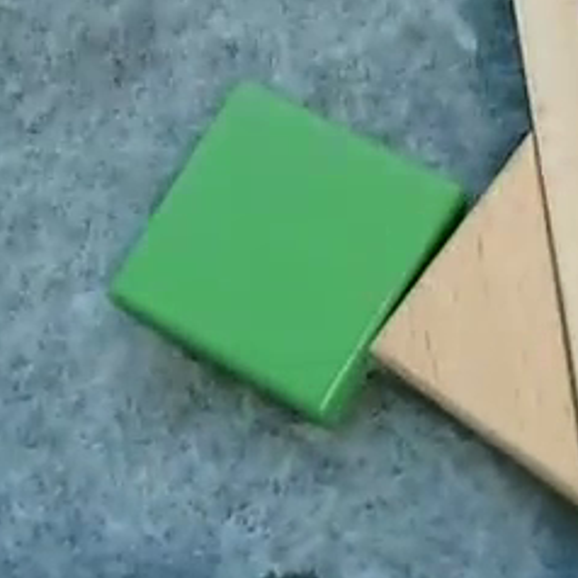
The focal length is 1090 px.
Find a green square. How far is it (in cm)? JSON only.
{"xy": [273, 263], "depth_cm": 14.5}
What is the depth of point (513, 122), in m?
0.15
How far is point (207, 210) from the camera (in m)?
0.15
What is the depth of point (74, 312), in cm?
16.4
